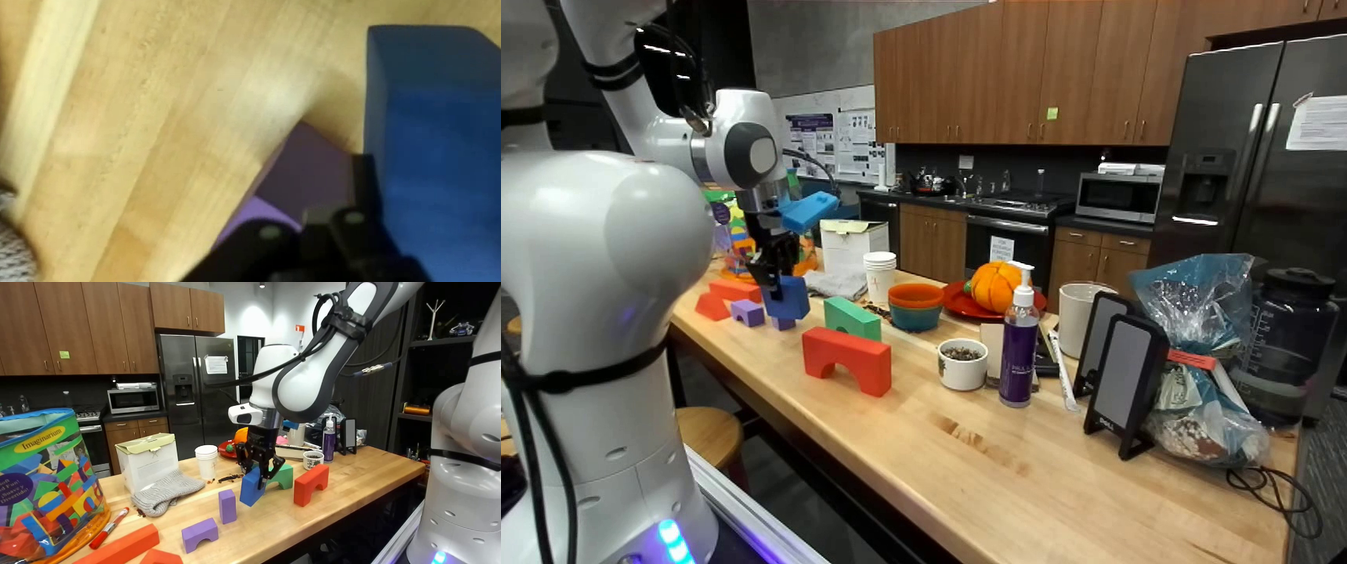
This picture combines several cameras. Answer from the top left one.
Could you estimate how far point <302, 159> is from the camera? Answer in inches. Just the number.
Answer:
9.6
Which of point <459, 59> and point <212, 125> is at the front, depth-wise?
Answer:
point <459, 59>
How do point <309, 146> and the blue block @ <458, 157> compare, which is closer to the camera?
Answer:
blue block @ <458, 157>
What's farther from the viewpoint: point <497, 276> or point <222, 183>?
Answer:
point <222, 183>
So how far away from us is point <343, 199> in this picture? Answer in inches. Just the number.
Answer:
9.3
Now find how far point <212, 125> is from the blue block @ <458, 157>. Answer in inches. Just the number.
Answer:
7.1
